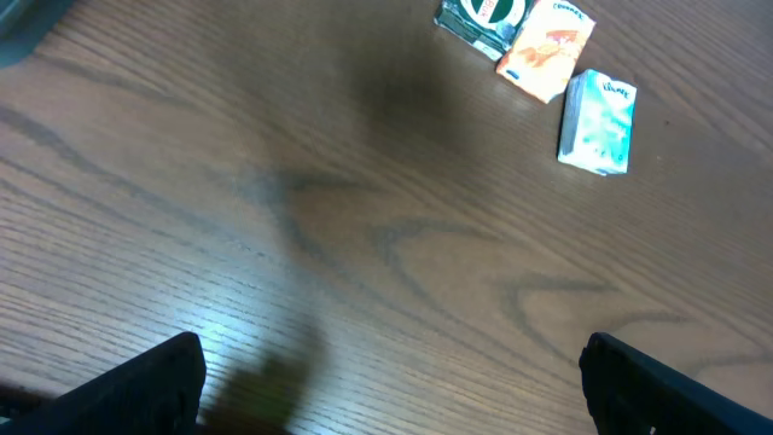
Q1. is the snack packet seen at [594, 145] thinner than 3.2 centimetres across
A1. no

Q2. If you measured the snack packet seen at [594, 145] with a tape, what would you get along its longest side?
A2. 7.8 centimetres

